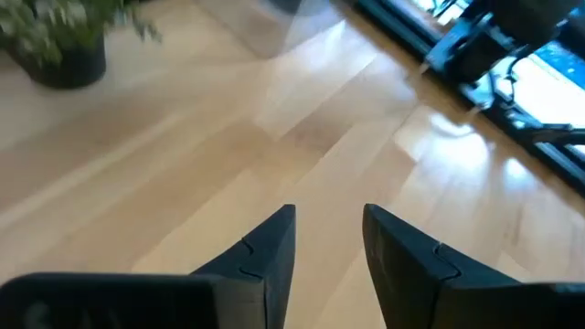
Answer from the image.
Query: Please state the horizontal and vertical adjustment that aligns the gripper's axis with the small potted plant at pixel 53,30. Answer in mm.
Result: Left 144 mm and up 71 mm.
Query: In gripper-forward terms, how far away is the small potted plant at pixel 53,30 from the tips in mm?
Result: 81 mm.
